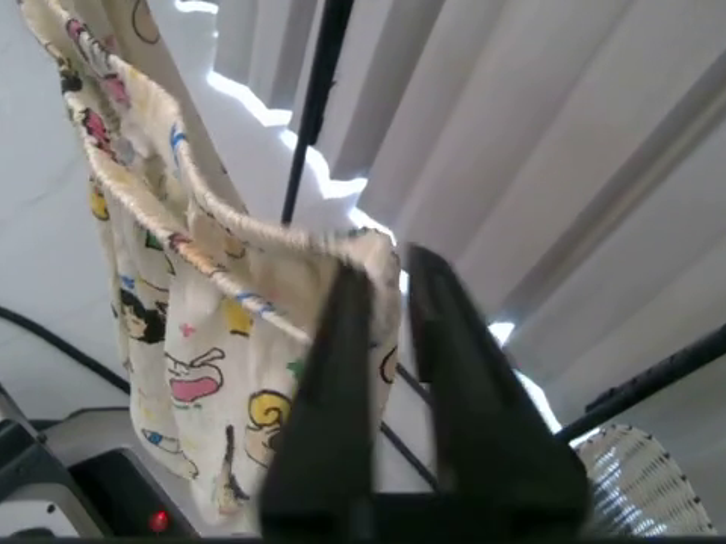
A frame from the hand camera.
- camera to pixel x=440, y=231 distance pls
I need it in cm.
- 129.6 cm.
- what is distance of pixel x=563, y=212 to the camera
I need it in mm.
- 1049 mm.
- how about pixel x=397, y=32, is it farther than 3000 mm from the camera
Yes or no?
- No.
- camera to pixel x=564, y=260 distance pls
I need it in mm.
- 1106 mm.
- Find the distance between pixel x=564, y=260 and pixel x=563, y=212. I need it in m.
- 0.120 m.
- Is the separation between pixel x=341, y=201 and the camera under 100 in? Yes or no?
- Yes.
